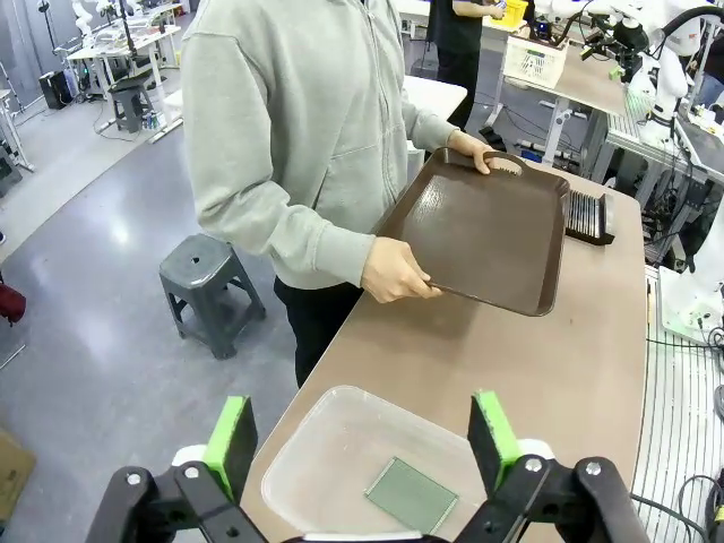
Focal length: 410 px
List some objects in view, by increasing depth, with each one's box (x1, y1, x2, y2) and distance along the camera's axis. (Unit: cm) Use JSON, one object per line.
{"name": "clear plastic bin", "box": [261, 386, 485, 541], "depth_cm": 55.7}
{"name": "gray plastic stool", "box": [160, 234, 266, 360], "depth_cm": 146.7}
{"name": "white plastic basket", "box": [503, 36, 569, 88], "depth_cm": 156.9}
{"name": "gray plastic stool", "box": [109, 74, 153, 133], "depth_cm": 287.1}

